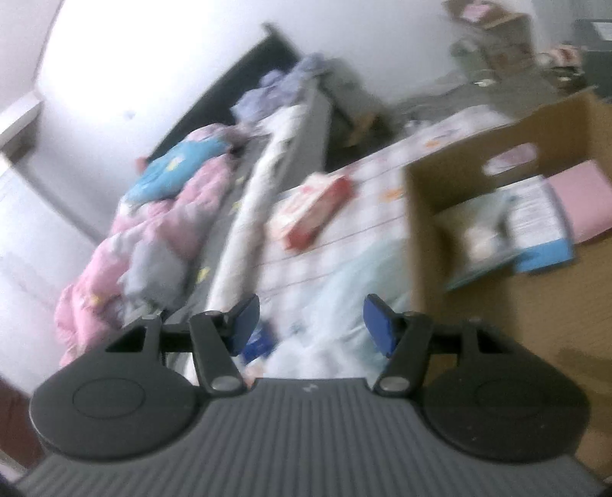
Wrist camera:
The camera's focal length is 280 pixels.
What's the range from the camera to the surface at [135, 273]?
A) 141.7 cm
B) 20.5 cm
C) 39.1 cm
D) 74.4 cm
D
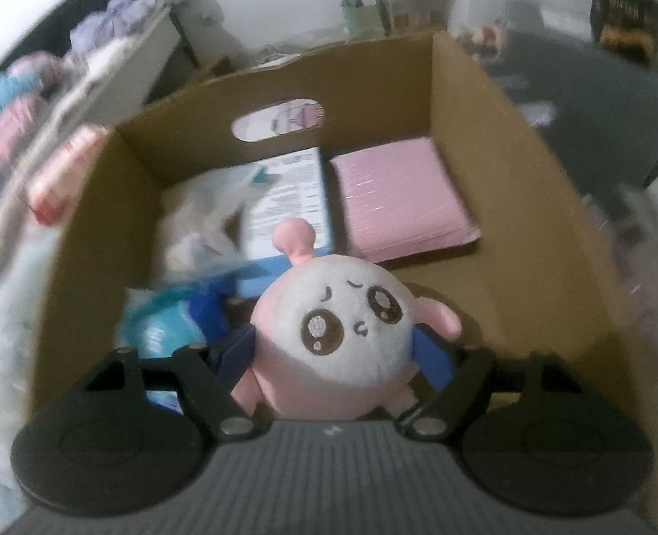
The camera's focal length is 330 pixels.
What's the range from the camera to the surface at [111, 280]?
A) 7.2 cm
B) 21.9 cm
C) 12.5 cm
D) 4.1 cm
B
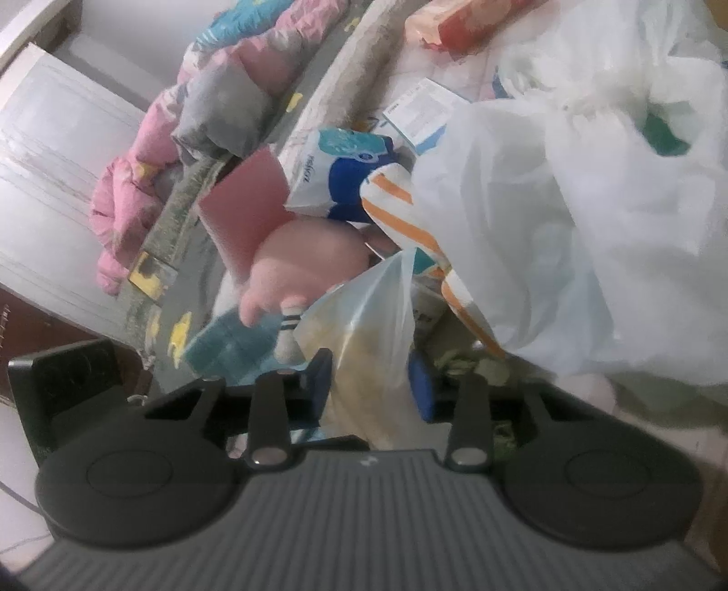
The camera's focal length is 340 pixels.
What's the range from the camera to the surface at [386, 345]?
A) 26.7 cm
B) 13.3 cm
B
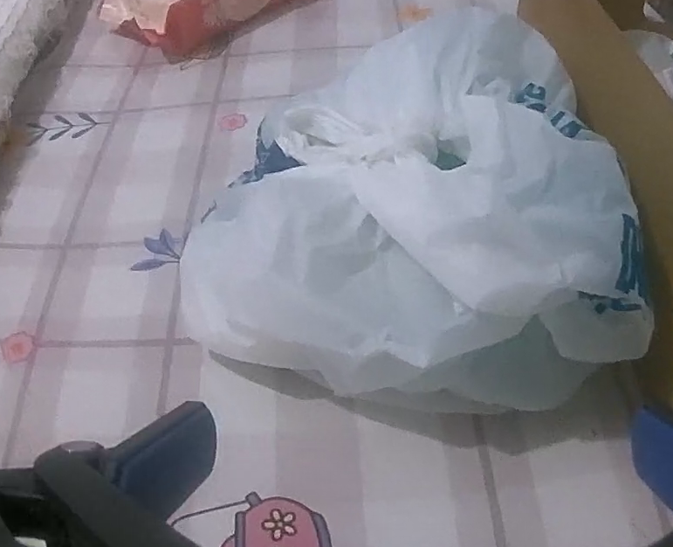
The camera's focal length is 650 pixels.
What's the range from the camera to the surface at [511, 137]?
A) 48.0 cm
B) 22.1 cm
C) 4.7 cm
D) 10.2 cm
B
